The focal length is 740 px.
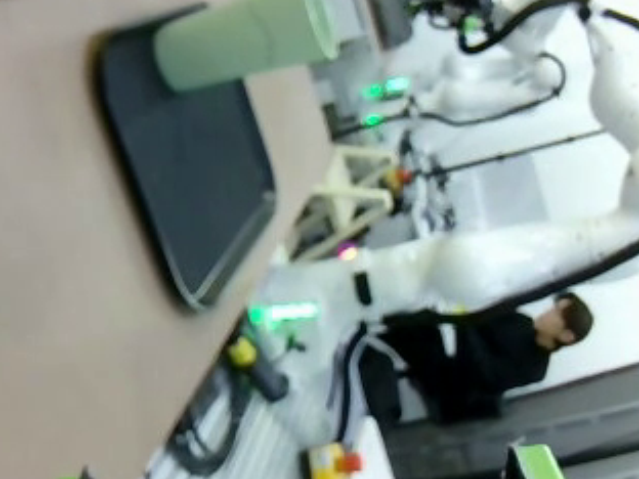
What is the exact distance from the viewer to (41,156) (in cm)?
48.0

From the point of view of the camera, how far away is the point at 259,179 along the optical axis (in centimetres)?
88.8

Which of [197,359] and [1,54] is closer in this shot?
[1,54]

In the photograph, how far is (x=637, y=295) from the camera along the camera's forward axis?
412.2cm

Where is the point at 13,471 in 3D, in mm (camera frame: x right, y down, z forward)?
(-174, 136, 391)

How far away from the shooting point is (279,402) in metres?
1.212

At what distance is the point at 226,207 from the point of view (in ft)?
2.547

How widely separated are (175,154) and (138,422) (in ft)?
0.865

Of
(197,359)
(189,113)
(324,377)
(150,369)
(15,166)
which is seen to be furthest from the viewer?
(324,377)

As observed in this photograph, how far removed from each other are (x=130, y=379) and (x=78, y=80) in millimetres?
232

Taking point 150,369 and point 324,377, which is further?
point 324,377

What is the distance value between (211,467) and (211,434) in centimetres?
4.5

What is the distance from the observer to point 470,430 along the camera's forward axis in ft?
13.085

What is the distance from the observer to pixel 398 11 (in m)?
2.625

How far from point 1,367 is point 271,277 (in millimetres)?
860

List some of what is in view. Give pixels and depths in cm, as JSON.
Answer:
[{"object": "pale green cup", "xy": [244, 37], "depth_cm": 64.6}]

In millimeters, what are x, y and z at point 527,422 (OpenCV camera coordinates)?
(1213, 1057, 4127)

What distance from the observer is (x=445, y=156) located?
3.324 m
